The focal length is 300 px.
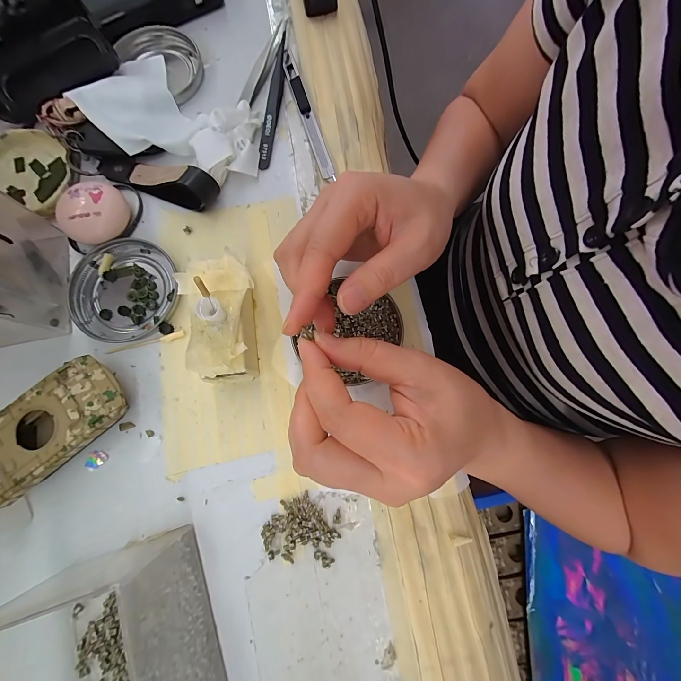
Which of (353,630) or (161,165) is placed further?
(161,165)

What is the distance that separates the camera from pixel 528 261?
0.674ft

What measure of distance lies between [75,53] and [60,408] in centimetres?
29.4

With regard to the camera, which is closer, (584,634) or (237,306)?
(237,306)

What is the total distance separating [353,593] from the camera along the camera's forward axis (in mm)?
195

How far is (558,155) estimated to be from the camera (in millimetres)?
181

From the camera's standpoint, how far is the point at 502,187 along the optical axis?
220 mm

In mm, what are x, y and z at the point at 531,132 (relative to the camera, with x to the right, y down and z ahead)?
(127, -138, 199)

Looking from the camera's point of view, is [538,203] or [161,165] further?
[161,165]

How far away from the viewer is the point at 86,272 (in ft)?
0.758

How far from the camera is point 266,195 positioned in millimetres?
245

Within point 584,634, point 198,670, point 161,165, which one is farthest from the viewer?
point 584,634

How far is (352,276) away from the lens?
0.503 ft

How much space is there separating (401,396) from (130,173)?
27.4cm

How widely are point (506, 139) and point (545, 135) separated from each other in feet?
0.355

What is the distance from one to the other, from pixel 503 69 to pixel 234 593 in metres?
0.448

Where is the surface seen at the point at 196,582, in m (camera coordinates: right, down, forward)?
(-0.090, 0.152, 0.188)

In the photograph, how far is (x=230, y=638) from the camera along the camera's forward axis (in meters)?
0.190

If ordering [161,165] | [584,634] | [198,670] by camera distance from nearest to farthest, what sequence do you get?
[198,670] → [161,165] → [584,634]

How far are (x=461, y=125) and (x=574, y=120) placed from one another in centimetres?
12.7

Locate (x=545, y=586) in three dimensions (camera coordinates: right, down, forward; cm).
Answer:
(29.7, 35.5, 43.2)

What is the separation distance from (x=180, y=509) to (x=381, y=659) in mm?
160

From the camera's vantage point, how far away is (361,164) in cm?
25.2
